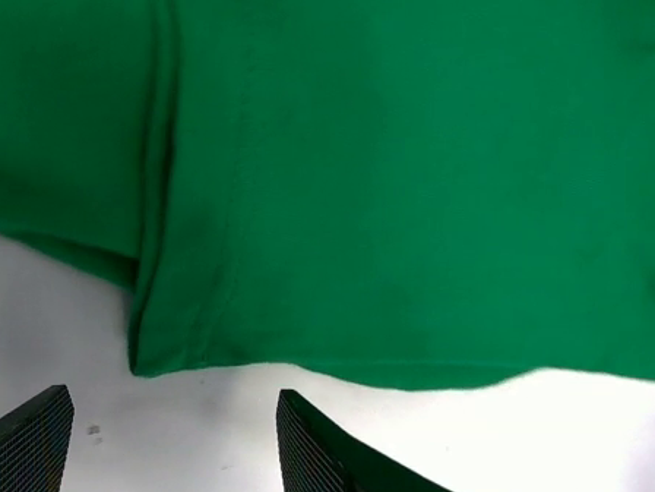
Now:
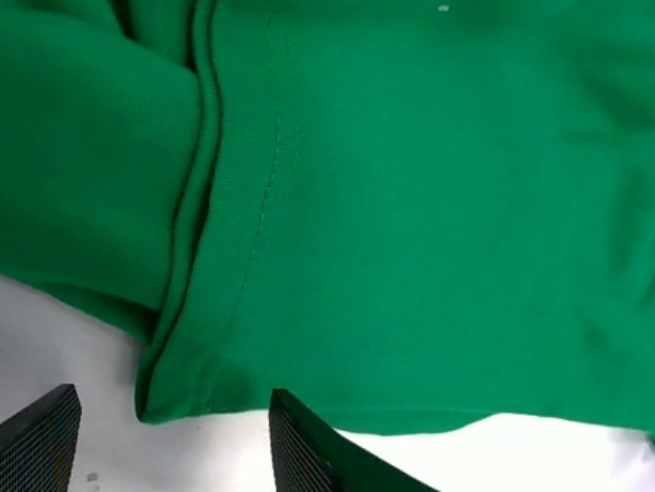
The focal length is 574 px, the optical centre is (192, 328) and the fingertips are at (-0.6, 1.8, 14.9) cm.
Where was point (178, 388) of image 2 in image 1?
[169, 341]
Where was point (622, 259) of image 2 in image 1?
out of view
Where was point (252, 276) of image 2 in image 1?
[234, 220]
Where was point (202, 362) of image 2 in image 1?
[192, 314]
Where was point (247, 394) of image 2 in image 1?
[248, 347]
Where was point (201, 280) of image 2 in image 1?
[176, 227]
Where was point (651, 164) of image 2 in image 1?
out of view
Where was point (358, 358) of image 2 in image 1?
[373, 306]
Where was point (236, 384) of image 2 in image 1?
[233, 337]
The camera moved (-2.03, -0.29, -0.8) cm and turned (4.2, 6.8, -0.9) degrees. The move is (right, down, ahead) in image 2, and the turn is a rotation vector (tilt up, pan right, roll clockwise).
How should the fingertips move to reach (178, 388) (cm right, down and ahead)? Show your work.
In image 1: (169, 341)
Lens distortion: small
Without the rotation = (169, 341) rotated by (-4.2, -6.8, 0.9) degrees = (99, 383)
Shift in x = 99 - 178 = -79 px
Pixels from centre = 99 - 192 = -93 px
Depth = (focal length * move right - pixels from centre * move ahead) / shift = (574 * (-2.03) - (-93) * (-0.8)) / (-79) = (-1165.22 - 74.4) / (-79) = -1239.62 / (-79) = 15.7 cm
Right of the camera = (x - centre x) * depth / focal length = (178 - 192) * 15.7 / 574 = -0.4 cm
Down from the camera = (y - centre y) * depth / focal length = (388 - 328) * 15.7 / 574 = 1.6 cm
From the fingertips = (right, down, depth) - fingertips = (-0.4, 1.6, 15.7) - (-0.6, 1.8, 14.9) = (0.2, -0.2, 0.8) cm
Between the fingers? maybe
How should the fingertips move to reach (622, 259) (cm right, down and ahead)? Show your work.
In image 1: out of view, so can't triangulate
Depth: about 20.2 cm
Right of the camera: about 15.4 cm
Down from the camera: about -2.5 cm
From the fingertips = (right, down, depth) - fingertips = (15.4, -2.5, 20.2) - (-0.6, 1.8, 14.9) = (16.0, -4.3, 5.3) cm
Between the fingers? no
